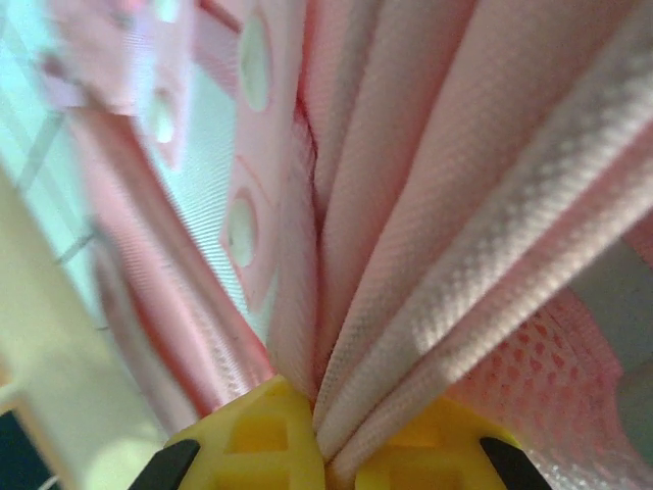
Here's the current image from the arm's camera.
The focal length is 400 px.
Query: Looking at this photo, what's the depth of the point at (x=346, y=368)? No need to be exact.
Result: 6 centimeters
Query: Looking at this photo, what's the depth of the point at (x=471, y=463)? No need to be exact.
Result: 6 centimeters
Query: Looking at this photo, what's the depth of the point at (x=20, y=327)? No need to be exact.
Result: 53 centimeters
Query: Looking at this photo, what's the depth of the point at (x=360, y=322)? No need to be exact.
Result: 6 centimeters
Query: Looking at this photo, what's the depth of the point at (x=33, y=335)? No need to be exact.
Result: 53 centimeters
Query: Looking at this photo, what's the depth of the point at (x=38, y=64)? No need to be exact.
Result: 35 centimeters
